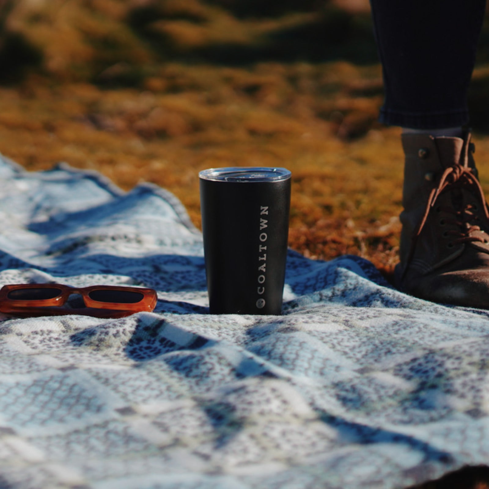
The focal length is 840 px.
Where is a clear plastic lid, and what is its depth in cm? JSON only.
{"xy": [245, 174], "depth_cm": 81.0}
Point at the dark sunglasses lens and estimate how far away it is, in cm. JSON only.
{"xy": [34, 294], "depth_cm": 83.4}
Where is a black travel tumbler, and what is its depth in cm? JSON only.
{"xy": [244, 237], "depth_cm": 79.2}
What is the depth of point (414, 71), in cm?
91.7
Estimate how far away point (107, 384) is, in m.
0.684
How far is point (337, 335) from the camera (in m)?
0.761
